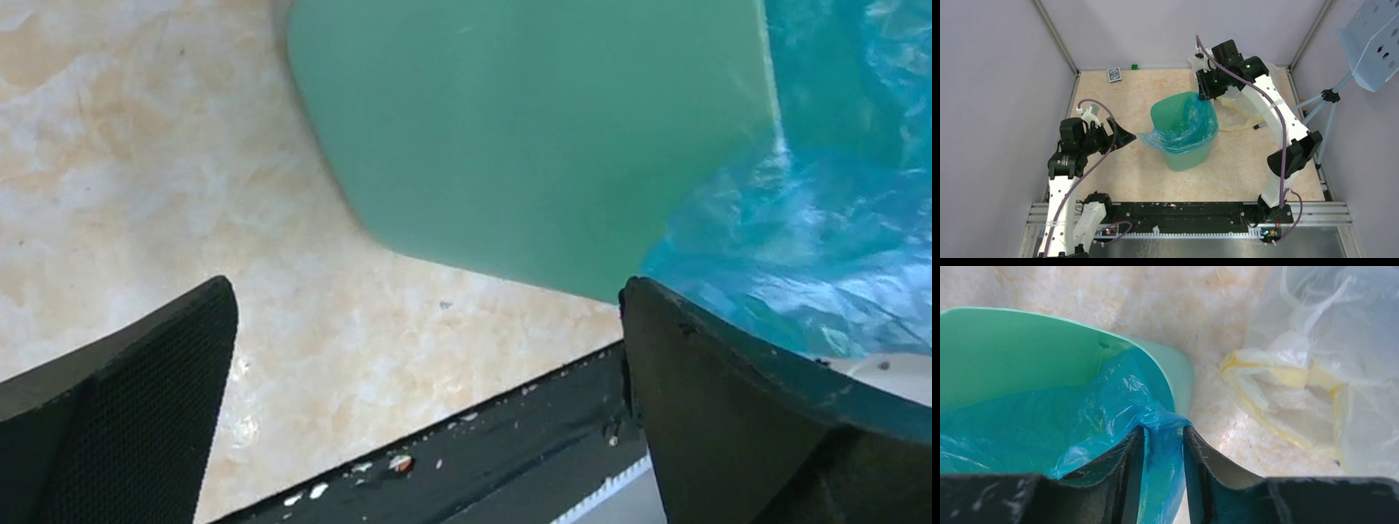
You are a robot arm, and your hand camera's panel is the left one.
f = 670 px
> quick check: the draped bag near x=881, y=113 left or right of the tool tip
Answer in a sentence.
To line up with the draped bag near x=881, y=113, the gripper must shift right.
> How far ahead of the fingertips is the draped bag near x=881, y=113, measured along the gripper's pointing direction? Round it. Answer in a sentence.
Projected onto the approach axis, the distance from the fingertips to the draped bag near x=881, y=113 comes to 11 centimetres.
